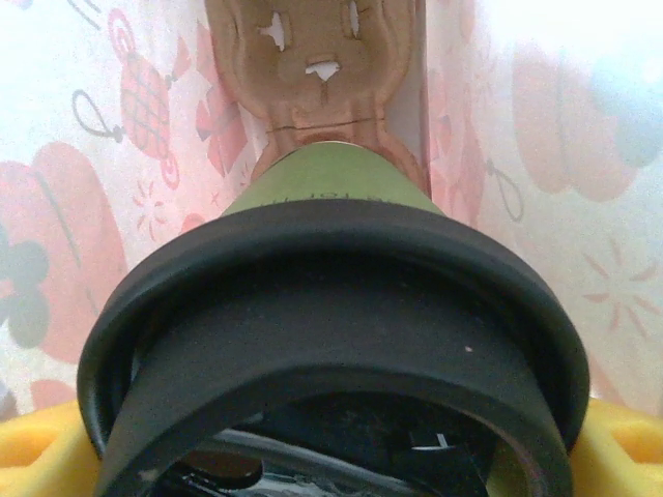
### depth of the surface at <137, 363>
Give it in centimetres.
Roughly 6.8 centimetres

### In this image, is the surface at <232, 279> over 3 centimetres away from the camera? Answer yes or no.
Yes

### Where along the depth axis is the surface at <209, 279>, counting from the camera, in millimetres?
Roughly 60 millimetres

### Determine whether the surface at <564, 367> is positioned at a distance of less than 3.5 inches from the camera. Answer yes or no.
Yes

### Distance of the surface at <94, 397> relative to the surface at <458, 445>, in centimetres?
Roughly 6.0 centimetres

